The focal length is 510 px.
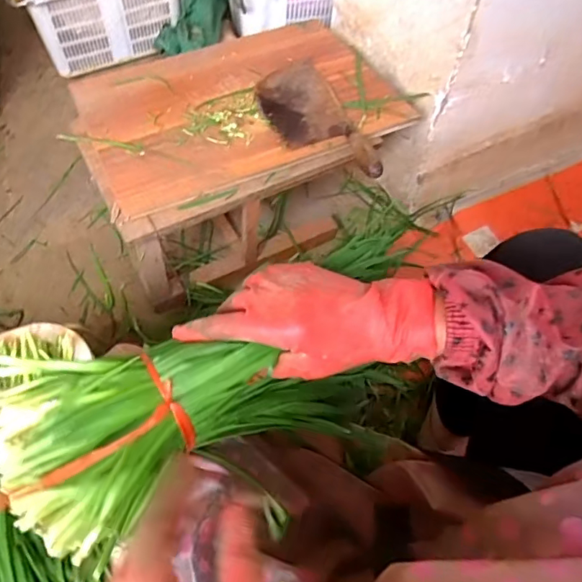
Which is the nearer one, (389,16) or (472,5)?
(472,5)

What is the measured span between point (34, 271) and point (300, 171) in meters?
0.616

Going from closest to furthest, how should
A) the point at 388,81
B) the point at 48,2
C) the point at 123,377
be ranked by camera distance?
the point at 123,377
the point at 388,81
the point at 48,2

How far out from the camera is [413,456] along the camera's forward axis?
566mm

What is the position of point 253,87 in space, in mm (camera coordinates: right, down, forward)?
(-74, -378, 911)

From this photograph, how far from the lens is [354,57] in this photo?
0.993m

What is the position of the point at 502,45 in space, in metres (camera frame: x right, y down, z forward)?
(0.350, -0.416, 0.870)

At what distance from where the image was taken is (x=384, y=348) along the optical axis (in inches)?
14.66

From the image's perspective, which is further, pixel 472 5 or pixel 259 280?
pixel 472 5

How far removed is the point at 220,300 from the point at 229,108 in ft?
1.178

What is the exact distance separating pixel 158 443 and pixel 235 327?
9.4cm

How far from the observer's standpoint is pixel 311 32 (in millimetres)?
1016

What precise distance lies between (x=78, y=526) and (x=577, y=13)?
1071 millimetres

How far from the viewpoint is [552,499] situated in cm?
27.8

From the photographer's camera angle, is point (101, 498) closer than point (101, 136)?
Yes

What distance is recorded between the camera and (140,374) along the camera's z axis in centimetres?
35.2

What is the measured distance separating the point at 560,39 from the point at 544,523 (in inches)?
37.02

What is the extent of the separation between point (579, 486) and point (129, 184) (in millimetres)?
697

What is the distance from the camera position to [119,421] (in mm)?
329

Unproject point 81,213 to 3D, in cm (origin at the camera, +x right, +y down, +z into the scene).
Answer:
(-48.2, -17.9, 110.1)

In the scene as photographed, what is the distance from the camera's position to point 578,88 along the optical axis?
3.525 ft

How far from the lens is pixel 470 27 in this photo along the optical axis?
0.790m

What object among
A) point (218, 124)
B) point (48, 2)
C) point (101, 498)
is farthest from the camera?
point (48, 2)
